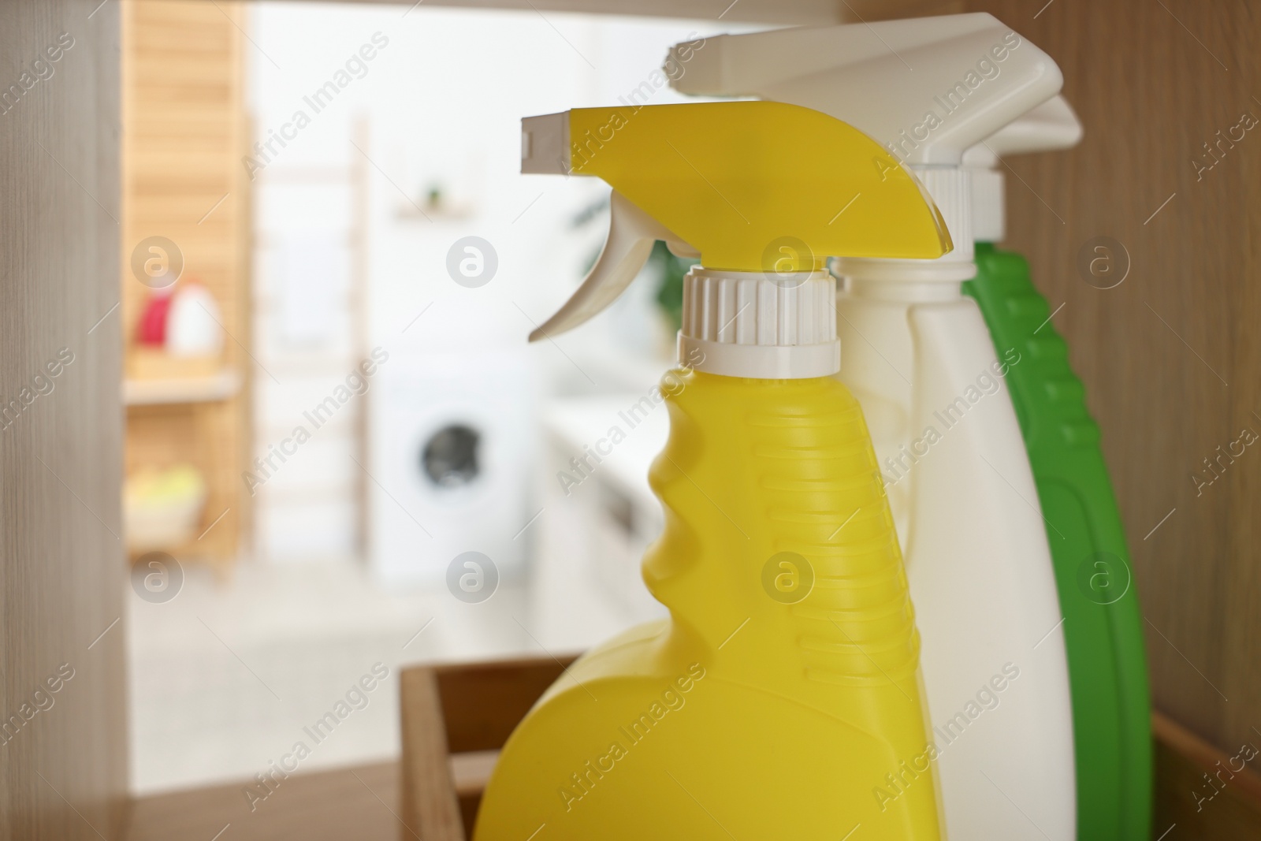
depth of the white bottle cap at (760, 324): 35.8 cm.
the spray nozzle at (733, 189) depth value: 35.6 cm.
the white bottle cap at (760, 324) to the spray nozzle at (733, 189) dist: 3.2 cm.
distance from the spot at pixel (1078, 292) to the white trigger handle at (613, 265): 13.3 cm.
